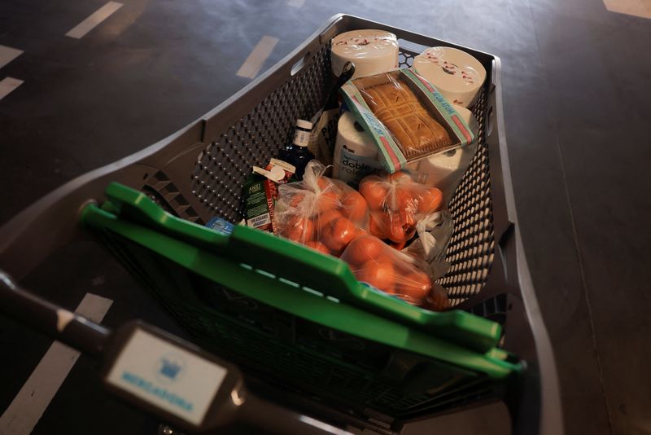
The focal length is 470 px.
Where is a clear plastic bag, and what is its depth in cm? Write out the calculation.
Position in the image: (321, 212)
Edge pixels: (278, 196), (366, 227)
Size in the image = √((366 − 278)² + (227 − 196)²) = 93 px
Actual size ≈ 19.9 cm
Depth = focal length × actual size / size in the image = 470 × 19.9 / 93 = 100.6 cm
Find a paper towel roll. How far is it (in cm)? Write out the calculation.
Position in the image: (353, 152)
Edge pixels: (349, 112), (356, 186)
Size in the image = √((356 − 349)² + (186 − 112)²) = 74 px
Actual size ≈ 16.3 cm
Depth = focal length × actual size / size in the image = 470 × 16.3 / 74 = 103.5 cm
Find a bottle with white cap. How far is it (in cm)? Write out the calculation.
Position in the image: (299, 148)
Edge pixels: (296, 176), (303, 120)
Size in the image = √((303 − 296)² + (176 − 120)²) = 56 px
Actual size ≈ 13.7 cm
Depth = focal length × actual size / size in the image = 470 × 13.7 / 56 = 115.0 cm
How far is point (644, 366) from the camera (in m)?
1.303
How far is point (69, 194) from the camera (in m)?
0.630
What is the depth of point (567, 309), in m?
1.386
